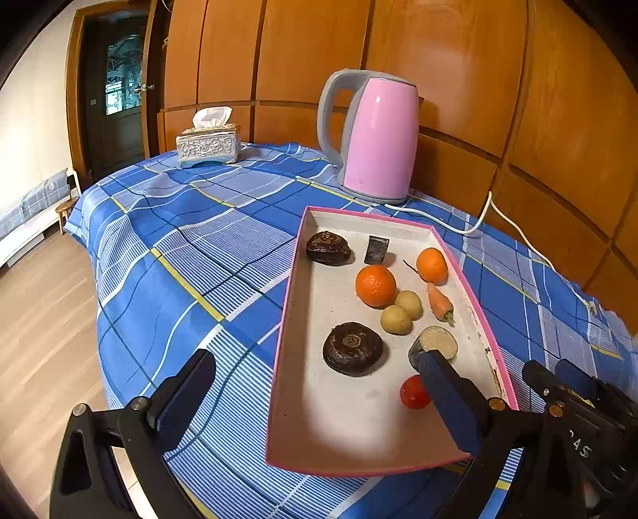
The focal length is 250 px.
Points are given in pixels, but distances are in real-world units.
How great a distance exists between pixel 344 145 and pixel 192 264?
1.070ft

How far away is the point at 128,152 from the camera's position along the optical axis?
2694 millimetres

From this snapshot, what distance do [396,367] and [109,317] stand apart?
0.34 metres

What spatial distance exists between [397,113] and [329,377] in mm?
398

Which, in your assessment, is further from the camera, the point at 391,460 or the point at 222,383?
the point at 222,383

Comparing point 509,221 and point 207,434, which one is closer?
point 207,434

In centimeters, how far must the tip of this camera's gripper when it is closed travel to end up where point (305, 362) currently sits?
6.1

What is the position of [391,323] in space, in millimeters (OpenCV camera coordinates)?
(65, 40, 204)

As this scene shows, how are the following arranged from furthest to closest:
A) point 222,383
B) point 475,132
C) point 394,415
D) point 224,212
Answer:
1. point 475,132
2. point 224,212
3. point 222,383
4. point 394,415

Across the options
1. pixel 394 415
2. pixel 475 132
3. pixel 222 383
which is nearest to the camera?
pixel 394 415

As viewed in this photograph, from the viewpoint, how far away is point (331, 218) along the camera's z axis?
1.078 ft

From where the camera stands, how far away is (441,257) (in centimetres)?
25.3

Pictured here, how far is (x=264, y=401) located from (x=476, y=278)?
31.8 cm

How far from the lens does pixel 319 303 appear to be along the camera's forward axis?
0.23 meters

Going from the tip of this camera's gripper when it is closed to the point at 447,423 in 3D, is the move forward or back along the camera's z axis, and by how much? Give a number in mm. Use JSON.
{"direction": "back", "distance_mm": 60}

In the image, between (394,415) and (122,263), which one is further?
(122,263)

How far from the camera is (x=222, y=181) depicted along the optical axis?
467 mm

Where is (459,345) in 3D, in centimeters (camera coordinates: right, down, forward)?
(14.0, 6.6, 20.5)

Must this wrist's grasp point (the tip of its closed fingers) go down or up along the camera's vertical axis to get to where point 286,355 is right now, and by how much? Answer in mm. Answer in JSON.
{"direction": "down", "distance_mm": 25}

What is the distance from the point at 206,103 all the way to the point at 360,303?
1.05m

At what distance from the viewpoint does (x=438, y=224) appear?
40.4 cm

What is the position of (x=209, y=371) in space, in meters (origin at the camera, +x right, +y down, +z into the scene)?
(-0.048, 0.042, 0.097)

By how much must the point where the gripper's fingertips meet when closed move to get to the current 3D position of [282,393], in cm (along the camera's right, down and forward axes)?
(-2.4, 4.7, 2.9)

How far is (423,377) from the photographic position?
100 millimetres

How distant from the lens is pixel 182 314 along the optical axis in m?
0.21

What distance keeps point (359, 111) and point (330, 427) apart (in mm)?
436

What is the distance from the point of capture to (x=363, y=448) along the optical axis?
0.437 feet
